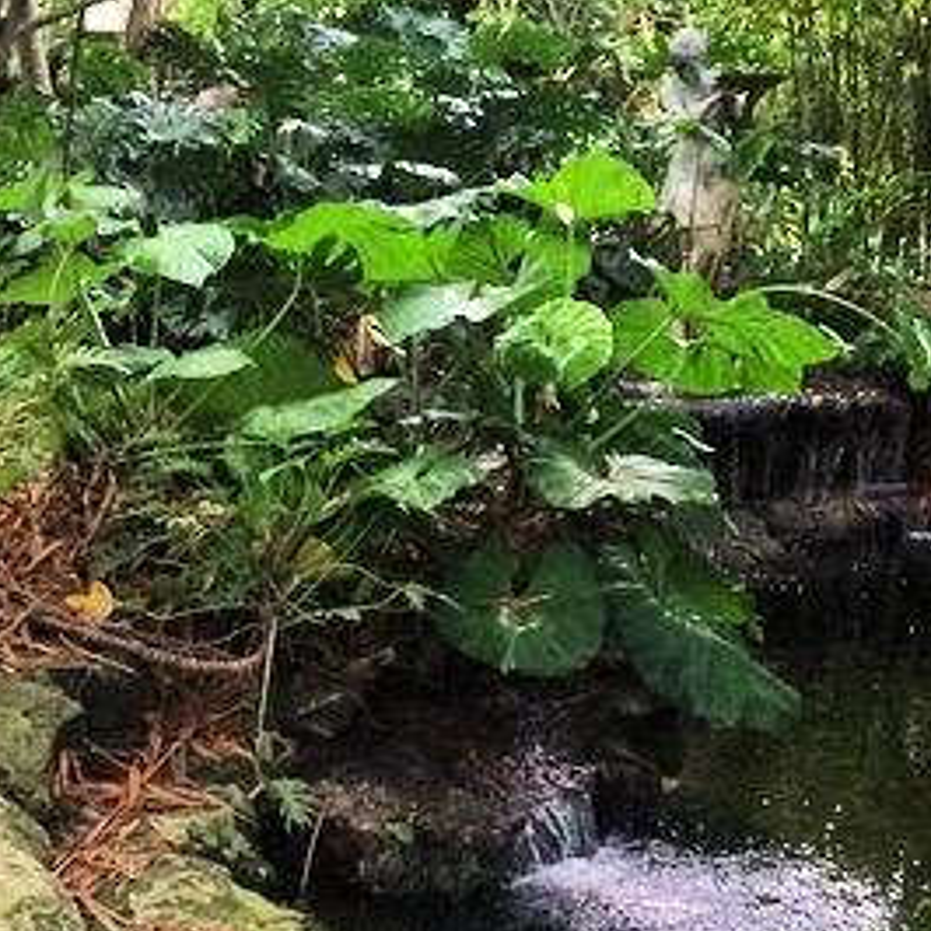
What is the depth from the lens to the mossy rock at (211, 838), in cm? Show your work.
Edges: (151, 817), (272, 871)
Physical span parallel to the image plane ≈ 27.6 cm
Apparent span = √((272 − 151)² + (871 − 817)²) = 133 px
Focal length ≈ 1760 px
Distance from the camera = focal length × physical span / apparent span = 1760 × 27.6 / 133 = 365.2 cm
